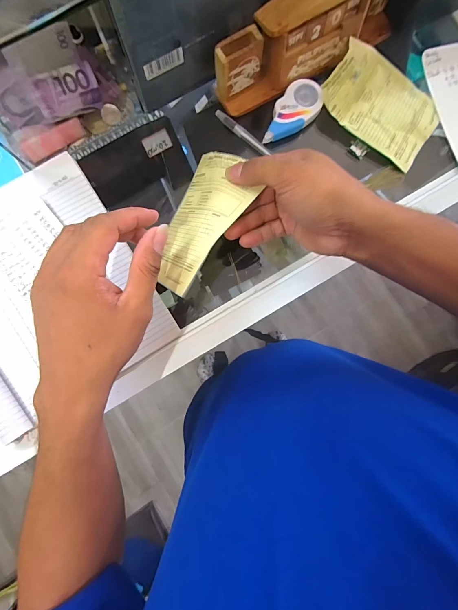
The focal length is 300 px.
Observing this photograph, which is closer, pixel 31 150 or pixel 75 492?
pixel 75 492

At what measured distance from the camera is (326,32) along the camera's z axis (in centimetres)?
32.8

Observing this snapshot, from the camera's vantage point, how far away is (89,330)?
0.202m

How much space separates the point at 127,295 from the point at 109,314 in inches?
0.72

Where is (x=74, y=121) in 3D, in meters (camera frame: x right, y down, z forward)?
(-0.167, -0.198, 0.322)

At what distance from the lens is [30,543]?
9.72 inches

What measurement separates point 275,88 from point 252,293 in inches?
9.85

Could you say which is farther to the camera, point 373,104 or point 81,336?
point 373,104

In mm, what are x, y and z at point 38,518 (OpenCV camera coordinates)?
(-155, 174, 242)

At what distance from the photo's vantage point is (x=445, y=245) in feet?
0.767

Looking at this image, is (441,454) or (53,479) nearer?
(441,454)

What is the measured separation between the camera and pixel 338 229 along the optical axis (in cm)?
24.7

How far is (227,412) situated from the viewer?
298mm

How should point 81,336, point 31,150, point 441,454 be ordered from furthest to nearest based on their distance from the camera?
point 31,150
point 81,336
point 441,454

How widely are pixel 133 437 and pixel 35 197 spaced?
1.217 metres

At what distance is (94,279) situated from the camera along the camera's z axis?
0.200 metres

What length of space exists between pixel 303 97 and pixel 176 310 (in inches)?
14.97

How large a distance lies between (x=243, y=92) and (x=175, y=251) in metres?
0.220

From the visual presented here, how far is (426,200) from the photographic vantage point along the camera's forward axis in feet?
1.200

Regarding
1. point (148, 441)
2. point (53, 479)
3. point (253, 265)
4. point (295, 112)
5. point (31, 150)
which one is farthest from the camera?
point (148, 441)

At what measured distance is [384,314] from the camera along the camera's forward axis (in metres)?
1.329

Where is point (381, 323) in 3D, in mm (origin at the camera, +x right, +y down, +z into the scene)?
(688, 82, 1346)

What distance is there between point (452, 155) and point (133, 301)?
42.2 cm
